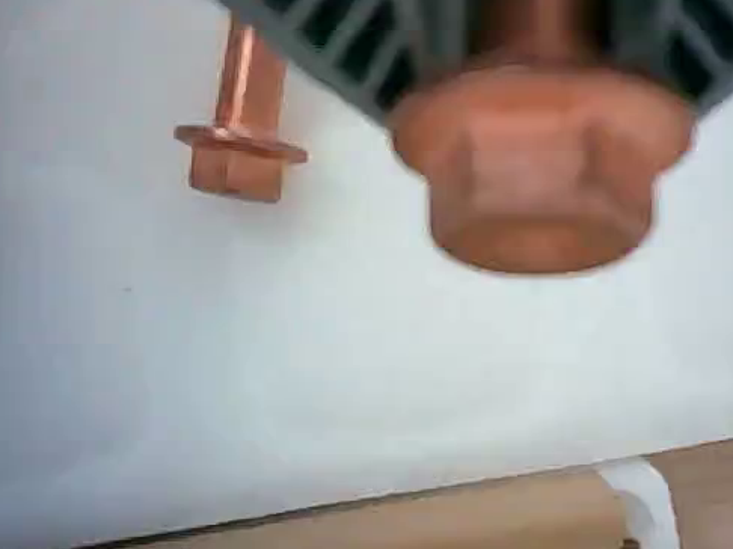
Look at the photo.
Is the separation between the point at (328, 147) and the camera under 500mm? True or false?
Answer:
true
What distance is the point at (309, 382) from the camera at? Use a full sentence.
Answer:
The point at (309, 382) appears at a camera distance of 229mm.
Depth estimate for the point at (254, 308), please. Use a full sentence.
Answer:
From the lens, the point at (254, 308) is about 229mm away.
Distance of the point at (29, 521) from the lens? Use a full sentence.
Answer:
In camera coordinates, the point at (29, 521) has a depth of 227mm.
How far off is the point at (254, 308) from the point at (328, 147)? Use a full sentence.
Answer:
The point at (254, 308) lies at a distance from the point at (328, 147) of about 59mm.
the point at (715, 465) further than 370mm from cam
True or false?
Answer:
false
